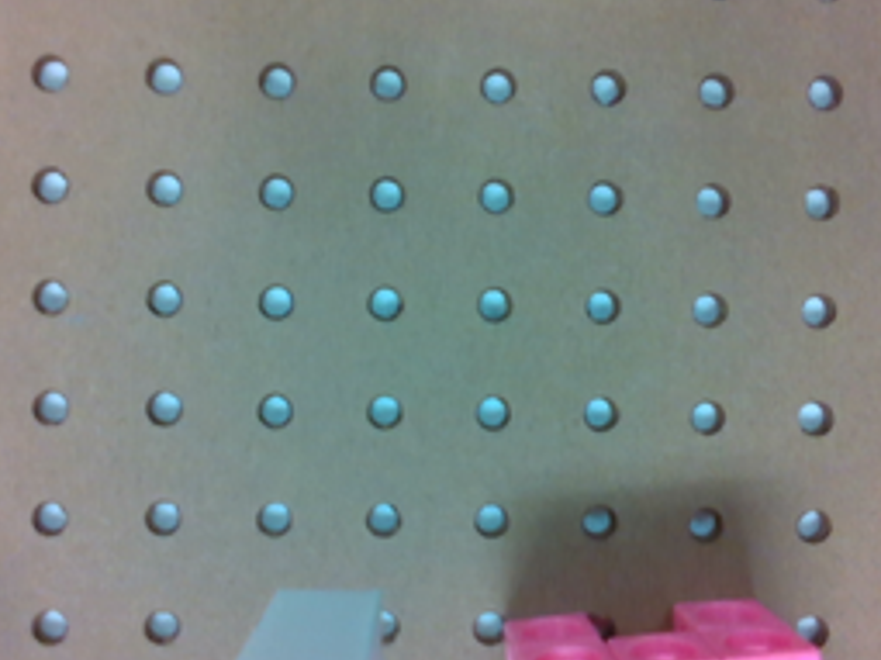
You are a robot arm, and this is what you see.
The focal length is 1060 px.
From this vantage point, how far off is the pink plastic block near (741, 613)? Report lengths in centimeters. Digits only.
23.2
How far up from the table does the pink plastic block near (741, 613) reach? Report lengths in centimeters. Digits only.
1.8
